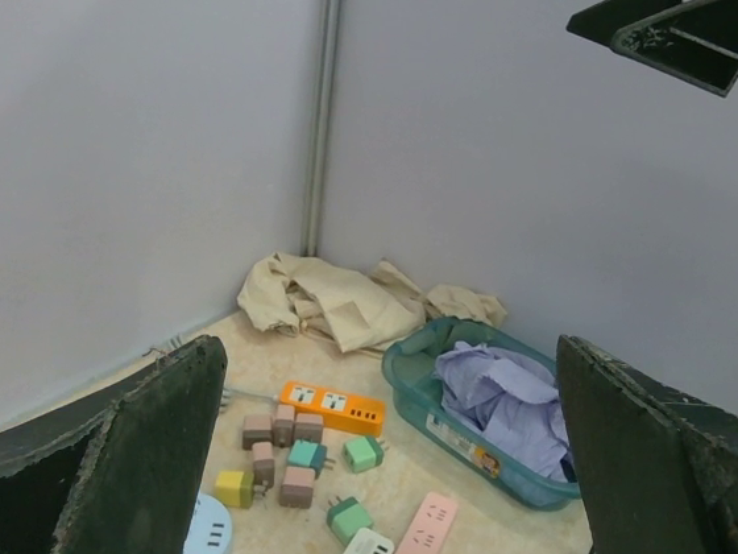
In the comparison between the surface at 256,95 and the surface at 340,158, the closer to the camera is the surface at 256,95.
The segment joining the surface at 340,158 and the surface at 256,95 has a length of 219 mm.
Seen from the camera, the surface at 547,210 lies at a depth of 903 mm.
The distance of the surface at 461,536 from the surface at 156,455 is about 708 mm.
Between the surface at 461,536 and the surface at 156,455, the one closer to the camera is the surface at 156,455.
